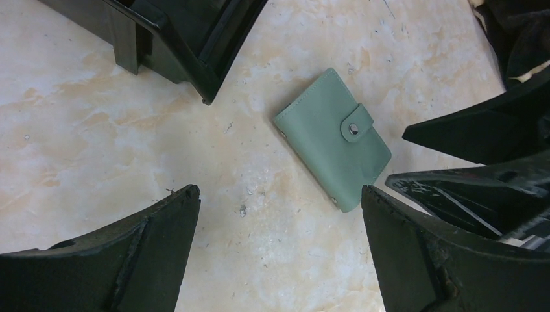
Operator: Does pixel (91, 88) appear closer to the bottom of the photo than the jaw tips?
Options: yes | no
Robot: no
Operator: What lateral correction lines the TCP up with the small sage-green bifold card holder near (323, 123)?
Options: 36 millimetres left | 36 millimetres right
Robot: 36 millimetres right
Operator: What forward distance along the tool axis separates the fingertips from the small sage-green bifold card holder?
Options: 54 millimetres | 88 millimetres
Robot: 88 millimetres
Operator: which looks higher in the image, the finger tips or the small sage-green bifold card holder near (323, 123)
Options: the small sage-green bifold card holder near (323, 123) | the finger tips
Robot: the small sage-green bifold card holder near (323, 123)
